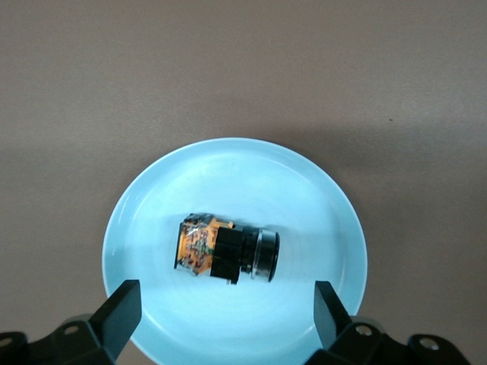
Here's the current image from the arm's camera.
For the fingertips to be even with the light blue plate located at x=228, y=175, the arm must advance 5 cm.
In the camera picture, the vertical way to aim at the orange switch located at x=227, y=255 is up.
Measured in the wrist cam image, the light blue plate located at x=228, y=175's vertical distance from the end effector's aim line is 7 cm up.
